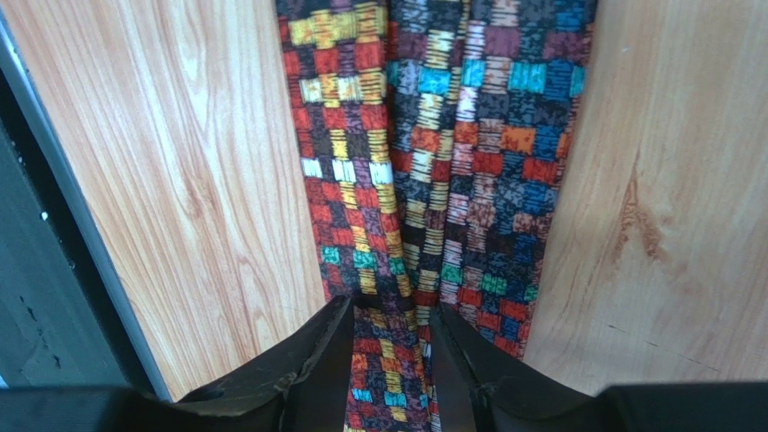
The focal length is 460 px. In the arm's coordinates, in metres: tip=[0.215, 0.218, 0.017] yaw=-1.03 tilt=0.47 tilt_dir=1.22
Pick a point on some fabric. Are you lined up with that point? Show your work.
Fabric: at (436, 83)
Spot straight below the gripper: (392, 310)
Gap right in the image ≈ 0.013 m
Gap up in the image ≈ 0.069 m
Image right, in the arm's axes = (cos(yaw), sin(yaw)) = (cos(-1.03), sin(-1.03)) = (0.515, -0.857)
Image up, in the arm's axes = (-sin(yaw), cos(yaw)) = (0.857, 0.515)
Move = gap right × image right + gap up × image up = 0.013 × (0.515, -0.857) + 0.069 × (0.857, 0.515) = (0.066, 0.024) m
Target = tip + move = (0.215, 0.218) + (0.066, 0.024) = (0.281, 0.242) m
Length of the move = √(0.066² + 0.024²) = 0.070 m
Lined up (within 0.02 m)? 0.070 ≥ 0.02, so no
